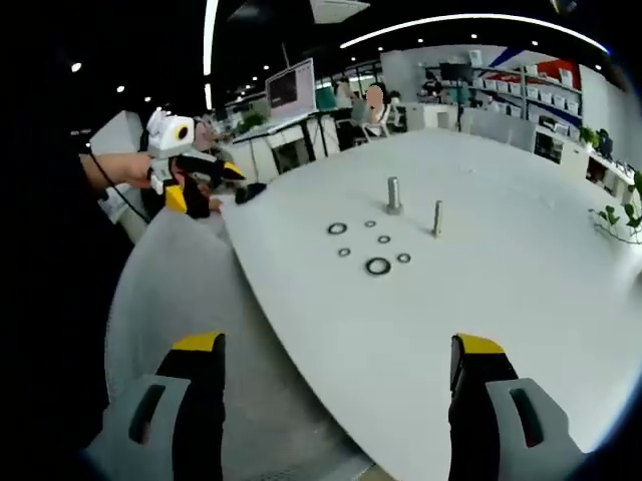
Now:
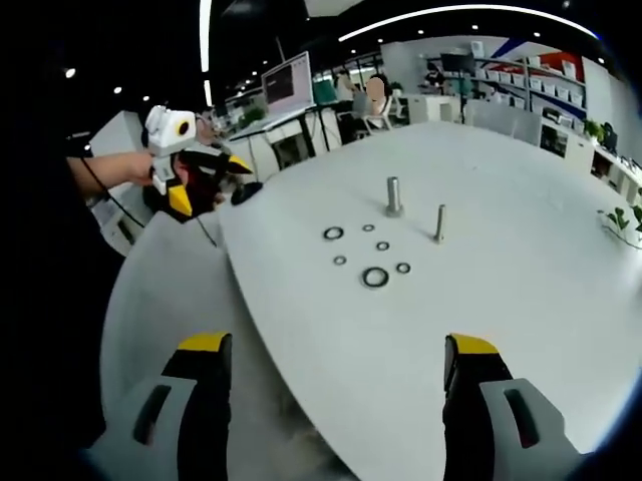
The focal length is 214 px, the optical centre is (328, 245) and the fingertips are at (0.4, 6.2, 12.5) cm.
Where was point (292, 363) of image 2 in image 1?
[301, 346]
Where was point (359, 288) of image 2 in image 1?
[363, 276]
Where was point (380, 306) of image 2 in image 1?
[383, 293]
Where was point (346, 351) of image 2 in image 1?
[353, 333]
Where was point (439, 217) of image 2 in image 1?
[436, 213]
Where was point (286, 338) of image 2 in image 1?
[294, 324]
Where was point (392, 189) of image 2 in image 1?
[393, 188]
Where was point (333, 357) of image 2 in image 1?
[341, 339]
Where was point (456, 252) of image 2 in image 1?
[453, 246]
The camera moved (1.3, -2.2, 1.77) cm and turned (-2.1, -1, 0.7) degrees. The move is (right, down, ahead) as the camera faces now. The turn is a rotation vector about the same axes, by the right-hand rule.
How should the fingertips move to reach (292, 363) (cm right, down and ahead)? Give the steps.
In image 1: (301, 346)
Lens distortion: too large to triangulate
Depth by eye ≈ 19.8 cm
Right of the camera ≈ -3.9 cm
Down from the camera ≈ 12.4 cm
Offset = (right, down, depth) - fingertips = (-3.9, 12.4, 19.8) - (0.4, 6.2, 12.5) = (-4.3, 6.2, 7.3) cm
Would closing now pinch that exact spot? no
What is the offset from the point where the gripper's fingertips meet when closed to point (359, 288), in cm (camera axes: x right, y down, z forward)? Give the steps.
In image 1: (363, 276)
Lens distortion: small
Corrected for the turn = (363, 276) rotated by (2.1, 1, -0.7) degrees = (367, 268)
Parallax in y = 268 - 288 = -20 px
Pixels from centre = 268 - 245 = 23 px
Depth = (focal length × move down - pixels from centre × move ahead) / parallax = (214 × (-2.2) - 23 × 1.77) / (-20) = (-470.8 - 40.71) / (-20) = -511.51 / (-20) = 25.6 cm
Right of the camera ≈ 3.7 cm
Down from the camera ≈ 5.3 cm
Offset = (right, down, depth) - fingertips = (3.7, 5.3, 25.6) - (0.4, 6.2, 12.5) = (3.3, -0.9, 13.1) cm
Would closing now pinch that exact spot? no
